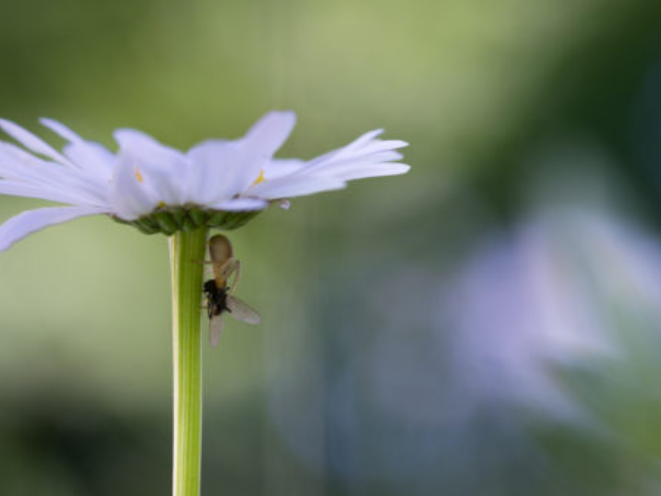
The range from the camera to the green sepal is 4.0 in.
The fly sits 4.9 in from the camera.
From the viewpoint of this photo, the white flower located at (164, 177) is 3.7 in away.
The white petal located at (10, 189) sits 3.9 in from the camera.
